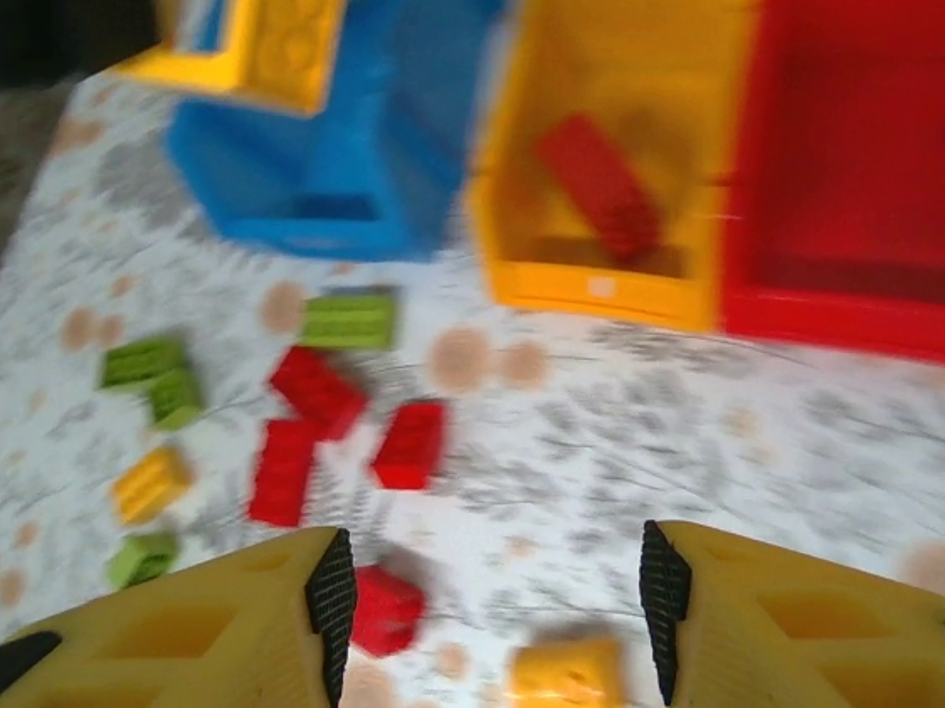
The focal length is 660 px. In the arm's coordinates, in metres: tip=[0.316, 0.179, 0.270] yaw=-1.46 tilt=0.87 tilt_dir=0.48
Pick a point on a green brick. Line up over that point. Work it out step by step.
Green brick: pixel (340, 322)
Where the gripper would land: (703, 548)
Error right in the picture ≈ -0.200 m
Error up in the picture ≈ 0.137 m
Picture right, in the arm's axes = (cos(yaw), sin(yaw)) = (cos(-1.46), sin(-1.46)) = (0.111, -0.994)
Picture up, in the arm's axes = (-sin(yaw), cos(yaw)) = (0.994, 0.111)
Move = error right × picture right + error up × picture up = -0.200 × (0.111, -0.994) + 0.137 × (0.994, 0.111) = (0.114, 0.214) m
Target = tip + move = (0.316, 0.179) + (0.114, 0.214) = (0.430, 0.393) m
Distance to move = √(0.114² + 0.214²) = 0.242 m
Lined up already (within 0.02 m)? 0.242 ≥ 0.02, so no
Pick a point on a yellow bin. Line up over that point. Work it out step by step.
Yellow bin: pixel (636, 44)
Where the gripper would land: (703, 548)
Error right in the picture ≈ 0.001 m
Error up in the picture ≈ 0.276 m
Picture right, in the arm's axes = (cos(yaw), sin(yaw)) = (cos(-1.46), sin(-1.46)) = (0.111, -0.994)
Picture up, in the arm's axes = (-sin(yaw), cos(yaw)) = (0.994, 0.111)
Move = error right × picture right + error up × picture up = 0.001 × (0.111, -0.994) + 0.276 × (0.994, 0.111) = (0.274, 0.030) m
Target = tip + move = (0.316, 0.179) + (0.274, 0.030) = (0.590, 0.209) m
Distance to move = √(0.274² + 0.030²) = 0.276 m
Lined up already (within 0.02 m)? 0.276 ≥ 0.02, so no
